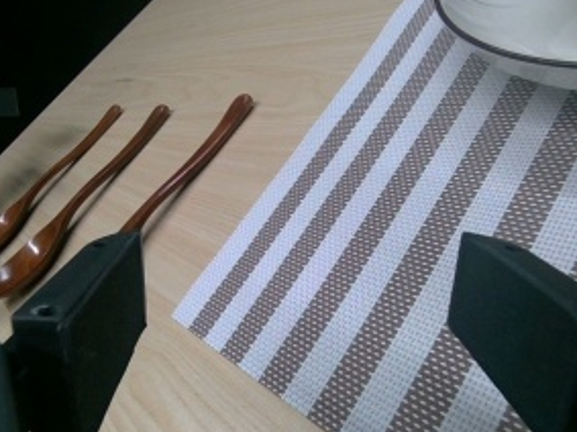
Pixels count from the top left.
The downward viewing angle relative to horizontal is 40°.
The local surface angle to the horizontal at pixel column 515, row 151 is 0°.
